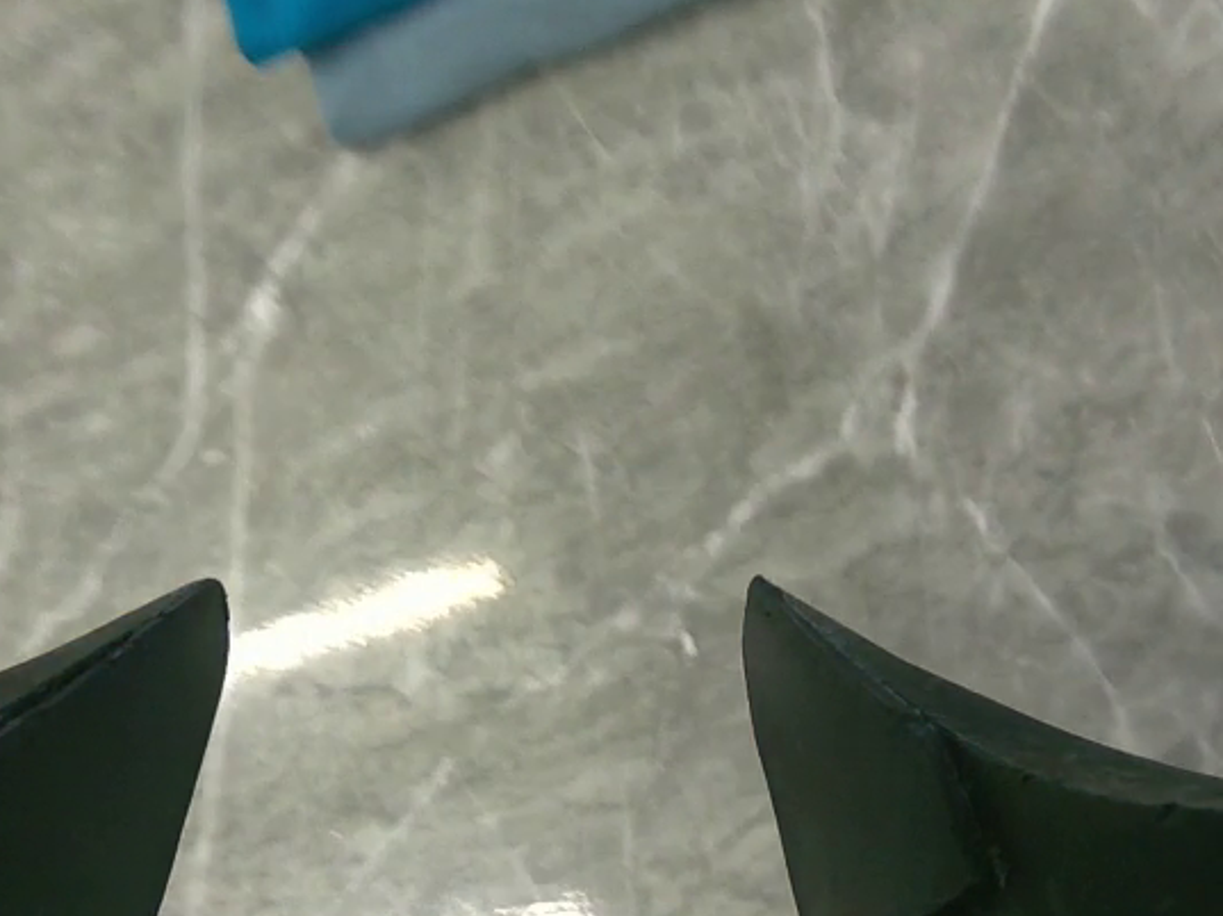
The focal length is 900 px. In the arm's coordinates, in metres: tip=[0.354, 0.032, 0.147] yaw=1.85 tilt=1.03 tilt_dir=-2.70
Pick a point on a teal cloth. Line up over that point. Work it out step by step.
Teal cloth: at (531, 10)
Going straight down, the gripper lands at: (614, 613)
Offset right in the picture ≈ -0.017 m
Offset up in the picture ≈ 0.184 m
Picture right, in the arm's axes = (cos(yaw), sin(yaw)) = (cos(1.85), sin(1.85)) = (-0.276, 0.961)
Picture up, in the arm's axes = (-sin(yaw), cos(yaw)) = (-0.961, -0.276)
Move = offset right * picture right + offset up * picture up = -0.017 * (-0.276, 0.961) + 0.184 * (-0.961, -0.276) = (-0.172, -0.067) m
Target = tip + move = (0.354, 0.032) + (-0.172, -0.067) = (0.182, -0.035) m
Distance to move = sqrt((-0.172)^2 + (-0.067)^2) = 0.185 m
Lined up to begin with (within 0.02 m)? 0.185 >= 0.02, so no
